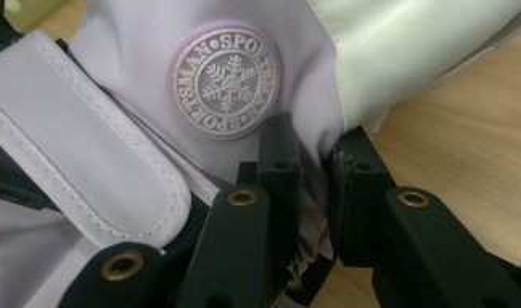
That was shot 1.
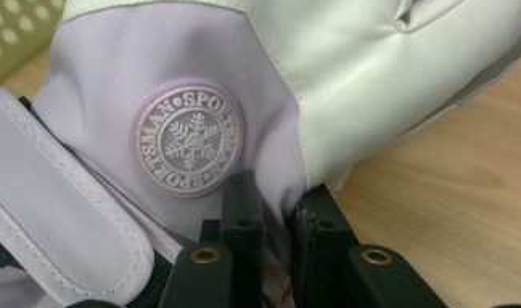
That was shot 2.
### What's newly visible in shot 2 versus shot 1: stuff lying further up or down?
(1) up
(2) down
1

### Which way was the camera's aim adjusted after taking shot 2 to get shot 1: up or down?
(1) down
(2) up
1

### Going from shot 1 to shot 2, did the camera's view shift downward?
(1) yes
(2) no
2

